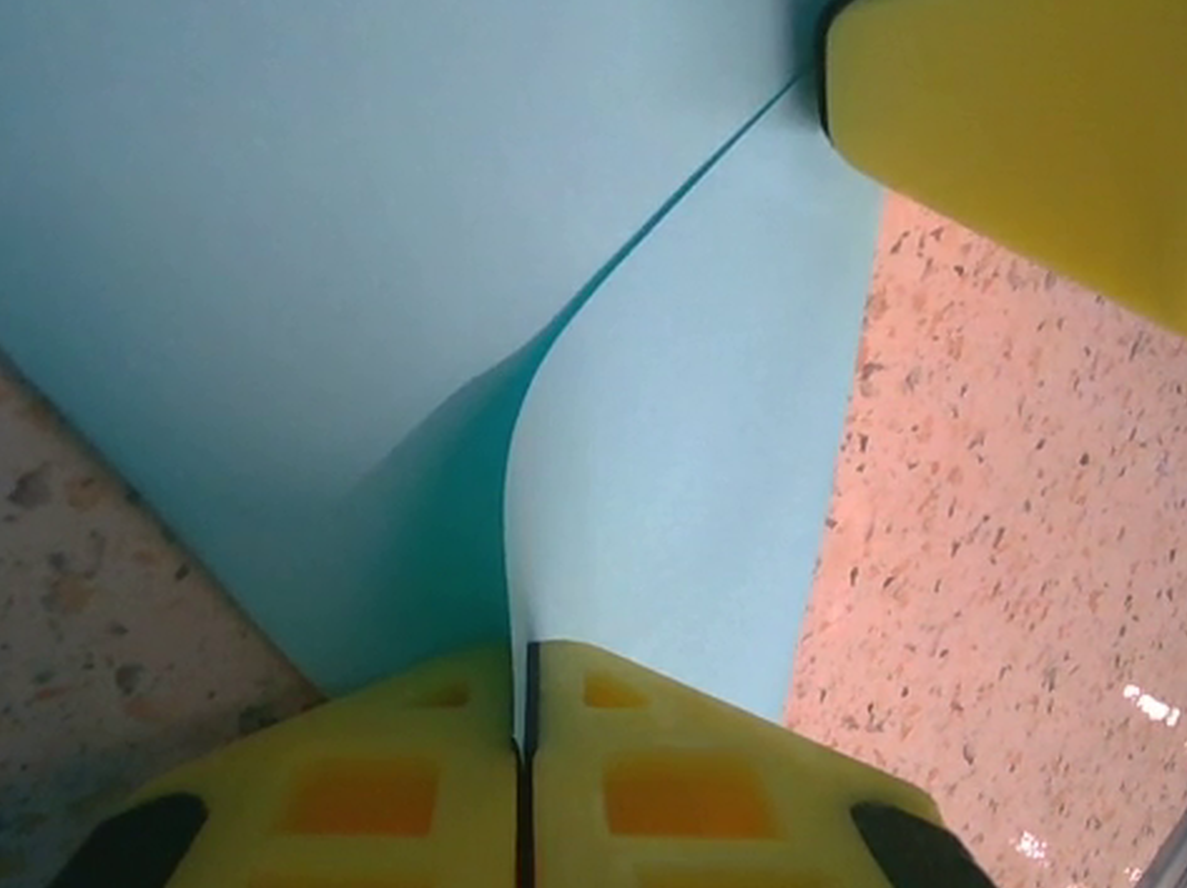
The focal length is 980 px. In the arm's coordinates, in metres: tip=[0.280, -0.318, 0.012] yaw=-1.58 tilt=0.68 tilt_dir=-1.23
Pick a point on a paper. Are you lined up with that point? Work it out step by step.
Paper: pixel (264, 66)
Spot straight below the gripper: (512, 683)
Offset right in the image ≈ -0.022 m
Offset up in the image ≈ 0.058 m
Image right, in the arm's axes = (cos(yaw), sin(yaw)) = (cos(-1.58), sin(-1.58)) = (-0.009, -1.000)
Image up, in the arm's axes = (-sin(yaw), cos(yaw)) = (1.000, -0.009)
Move = offset right · image right + offset up · image up = -0.022 · (-0.009, -1.000) + 0.058 · (1.000, -0.009) = (0.058, 0.021) m
New position = tip + move = (0.280, -0.318) + (0.058, 0.021) = (0.338, -0.297) m
Distance to move = √(0.058² + 0.021²) = 0.062 m
Lined up (within 0.02 m)? 0.062 ≥ 0.02, so no
